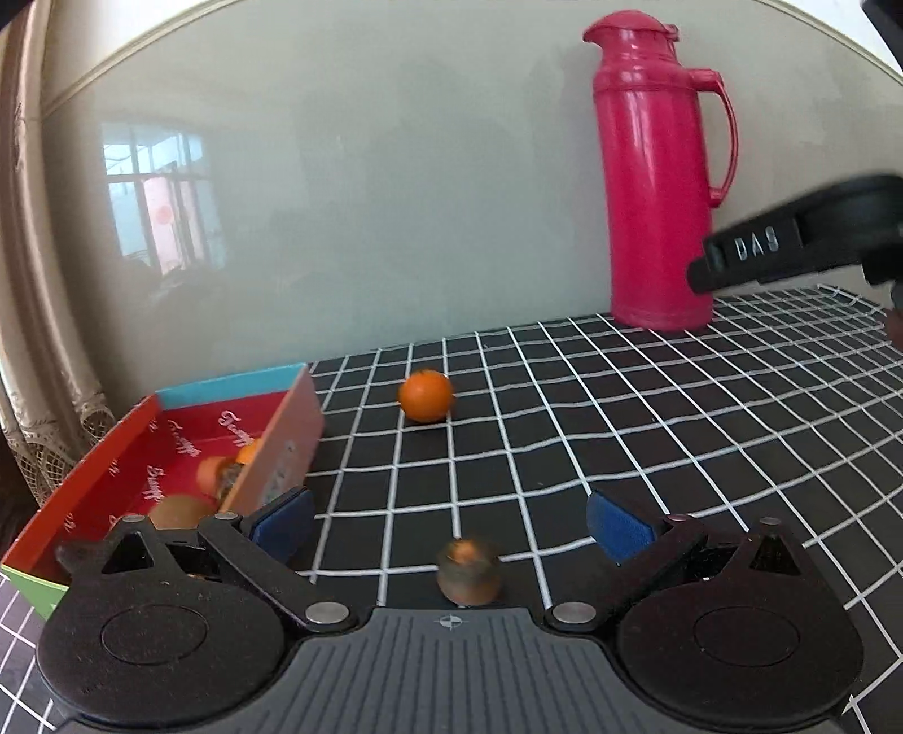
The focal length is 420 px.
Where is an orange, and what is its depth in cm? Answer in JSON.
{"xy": [424, 396], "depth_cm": 32.1}
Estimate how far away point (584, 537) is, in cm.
20.6
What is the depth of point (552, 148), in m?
0.453
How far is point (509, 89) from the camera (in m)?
0.419
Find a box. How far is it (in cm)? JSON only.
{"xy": [152, 452], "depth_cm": 30.9}
